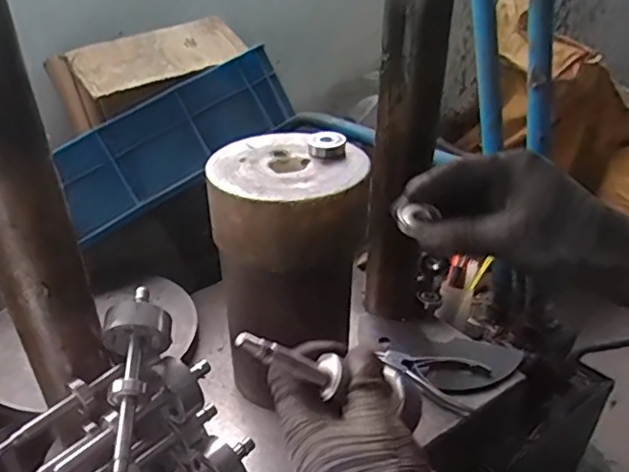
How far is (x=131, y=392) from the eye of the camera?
399 mm

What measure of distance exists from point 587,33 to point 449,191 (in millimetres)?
2277

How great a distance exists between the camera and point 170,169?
810 millimetres

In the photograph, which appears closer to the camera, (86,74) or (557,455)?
(86,74)

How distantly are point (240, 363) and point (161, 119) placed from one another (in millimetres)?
372

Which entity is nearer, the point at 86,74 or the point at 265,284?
the point at 265,284

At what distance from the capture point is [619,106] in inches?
51.21

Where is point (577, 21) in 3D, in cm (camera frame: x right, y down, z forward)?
(93.1, -75.1, 224.8)

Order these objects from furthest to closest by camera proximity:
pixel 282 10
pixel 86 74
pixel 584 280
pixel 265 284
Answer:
1. pixel 282 10
2. pixel 86 74
3. pixel 265 284
4. pixel 584 280

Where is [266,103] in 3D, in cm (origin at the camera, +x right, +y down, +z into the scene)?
(-7.3, -19.0, 87.2)

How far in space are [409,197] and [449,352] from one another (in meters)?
0.319

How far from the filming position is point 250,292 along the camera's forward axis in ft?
1.743

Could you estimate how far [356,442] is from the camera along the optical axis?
0.305m

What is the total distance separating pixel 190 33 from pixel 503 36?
2.453 feet

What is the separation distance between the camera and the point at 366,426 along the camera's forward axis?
313 mm

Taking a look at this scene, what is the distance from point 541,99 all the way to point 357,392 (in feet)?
1.597

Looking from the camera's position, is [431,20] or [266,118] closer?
[431,20]

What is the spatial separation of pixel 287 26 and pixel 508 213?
916 millimetres

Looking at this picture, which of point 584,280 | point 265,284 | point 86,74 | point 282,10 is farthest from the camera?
point 282,10

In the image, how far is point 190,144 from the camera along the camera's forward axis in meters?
0.822

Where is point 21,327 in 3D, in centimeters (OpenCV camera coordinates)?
(-23.2, 7.2, 43.8)

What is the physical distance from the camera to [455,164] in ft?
1.372

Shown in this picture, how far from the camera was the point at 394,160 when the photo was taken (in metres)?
0.648
